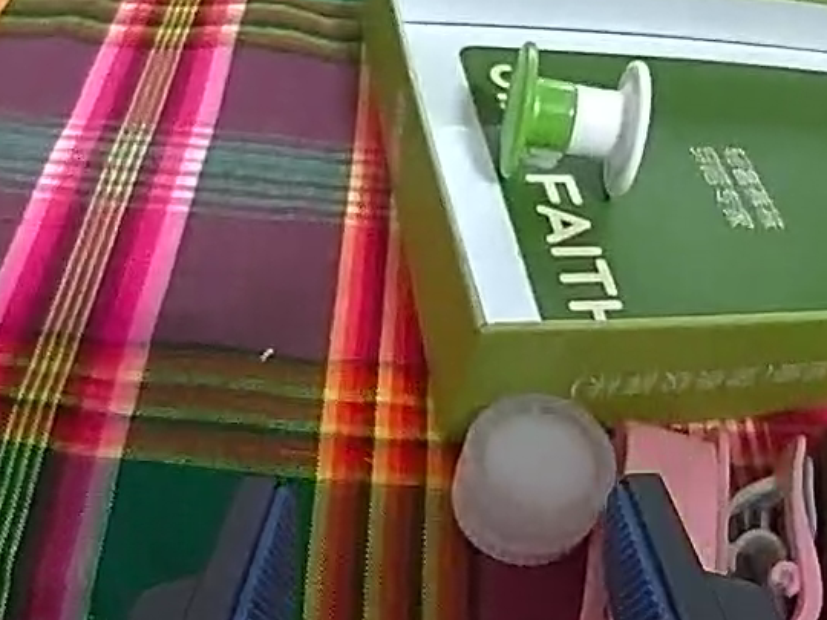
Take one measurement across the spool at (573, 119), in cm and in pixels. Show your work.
Physical size ≈ 3.3 cm
Edge pixels: (506, 109), (648, 132)
Apparent size = √((648 - 506)² + (132 - 109)²) = 144 px
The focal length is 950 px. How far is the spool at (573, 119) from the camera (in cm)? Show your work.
Depth = focal length · physical size / apparent size = 950 · 3.3 / 144 = 21.8 cm
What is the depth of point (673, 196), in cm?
23.8
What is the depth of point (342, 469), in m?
0.172
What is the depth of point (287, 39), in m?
0.260
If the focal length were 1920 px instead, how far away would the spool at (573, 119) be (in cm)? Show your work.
Depth = focal length · physical size / apparent size = 1920 · 3.3 / 144 = 44.0 cm
